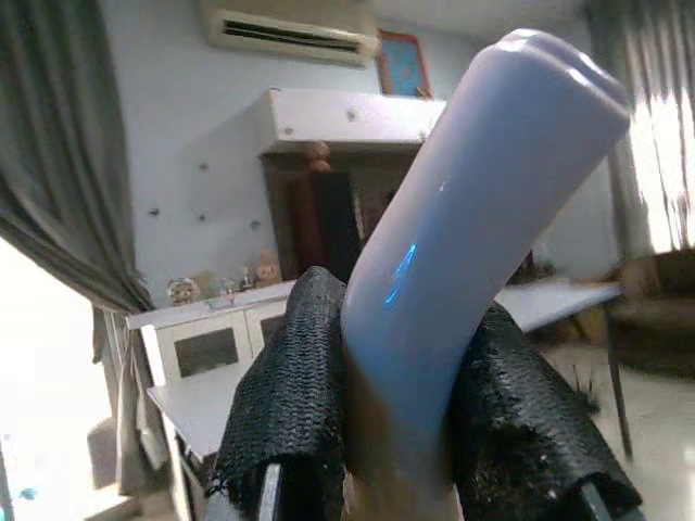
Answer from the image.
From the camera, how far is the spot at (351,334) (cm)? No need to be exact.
~7cm
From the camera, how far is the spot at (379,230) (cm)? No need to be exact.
~7cm
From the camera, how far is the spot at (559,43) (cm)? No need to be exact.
~6cm
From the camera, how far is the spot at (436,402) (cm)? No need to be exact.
~7cm
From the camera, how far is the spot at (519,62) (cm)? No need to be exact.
~6cm
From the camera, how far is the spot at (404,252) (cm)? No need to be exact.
~7cm
